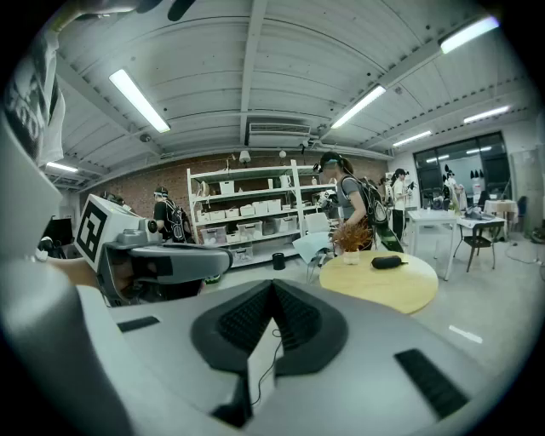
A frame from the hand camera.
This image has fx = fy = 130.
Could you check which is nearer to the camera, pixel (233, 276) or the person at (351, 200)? the person at (351, 200)
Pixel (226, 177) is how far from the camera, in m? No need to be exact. approx. 2.32 m
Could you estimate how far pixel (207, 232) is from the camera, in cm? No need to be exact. approx. 201 cm
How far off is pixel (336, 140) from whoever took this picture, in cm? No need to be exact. approx. 332 cm
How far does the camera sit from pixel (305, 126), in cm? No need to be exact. approx. 226 cm
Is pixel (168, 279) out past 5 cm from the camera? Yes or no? yes
